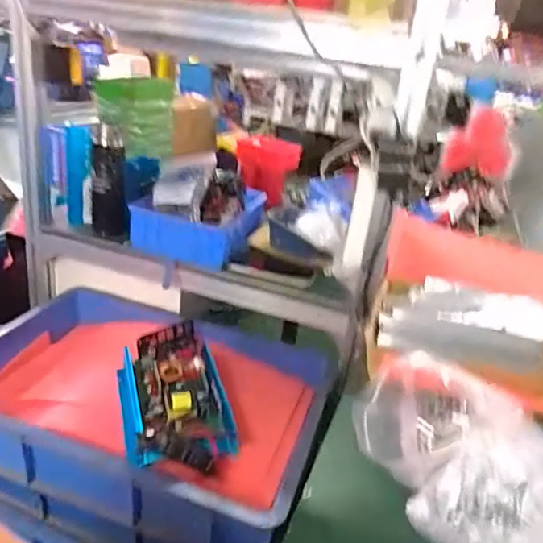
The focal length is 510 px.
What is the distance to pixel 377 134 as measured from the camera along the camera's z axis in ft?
2.694

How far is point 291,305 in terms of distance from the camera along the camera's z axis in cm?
96.5

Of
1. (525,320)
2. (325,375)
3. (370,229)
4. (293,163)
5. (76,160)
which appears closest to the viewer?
(525,320)

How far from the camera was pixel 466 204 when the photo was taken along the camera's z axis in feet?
4.296

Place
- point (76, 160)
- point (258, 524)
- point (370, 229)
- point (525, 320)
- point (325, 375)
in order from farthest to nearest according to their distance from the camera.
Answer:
point (76, 160) → point (325, 375) → point (370, 229) → point (525, 320) → point (258, 524)

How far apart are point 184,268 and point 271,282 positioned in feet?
0.571

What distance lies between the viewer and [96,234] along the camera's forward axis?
1089 millimetres

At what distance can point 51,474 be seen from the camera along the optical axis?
0.763 meters

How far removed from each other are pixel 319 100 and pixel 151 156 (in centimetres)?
160.4

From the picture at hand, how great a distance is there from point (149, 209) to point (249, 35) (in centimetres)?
37.0

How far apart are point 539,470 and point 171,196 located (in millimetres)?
798

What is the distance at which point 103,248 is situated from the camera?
1053mm

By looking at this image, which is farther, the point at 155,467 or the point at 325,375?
the point at 325,375

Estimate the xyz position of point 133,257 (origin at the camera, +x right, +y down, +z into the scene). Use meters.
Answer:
(-0.279, -0.029, 1.032)

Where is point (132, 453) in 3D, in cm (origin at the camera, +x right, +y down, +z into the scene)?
(-19.7, 25.9, 72.5)

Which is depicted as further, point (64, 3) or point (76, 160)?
point (76, 160)

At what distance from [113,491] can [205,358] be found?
25.8 centimetres

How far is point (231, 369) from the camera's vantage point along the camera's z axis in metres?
0.957

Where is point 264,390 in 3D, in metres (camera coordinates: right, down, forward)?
(-0.012, 0.215, 0.923)

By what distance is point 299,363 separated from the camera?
97.9 cm

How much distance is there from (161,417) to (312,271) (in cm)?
40.6

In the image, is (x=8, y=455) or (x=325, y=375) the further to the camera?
(x=325, y=375)

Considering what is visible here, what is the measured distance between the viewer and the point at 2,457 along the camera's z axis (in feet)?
2.503
